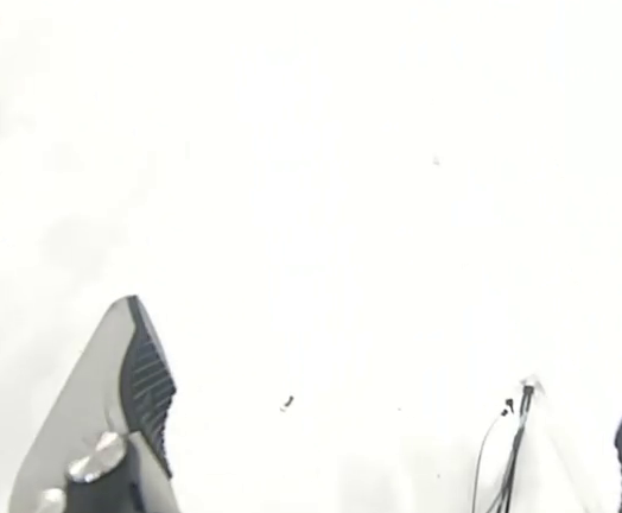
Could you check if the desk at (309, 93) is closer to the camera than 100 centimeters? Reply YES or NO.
YES
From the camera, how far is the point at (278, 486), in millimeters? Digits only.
350
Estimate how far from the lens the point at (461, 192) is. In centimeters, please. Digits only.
38.2
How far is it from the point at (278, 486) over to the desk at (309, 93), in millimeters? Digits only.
308
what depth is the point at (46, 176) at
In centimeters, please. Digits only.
50.3
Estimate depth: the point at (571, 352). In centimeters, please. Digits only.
31.9
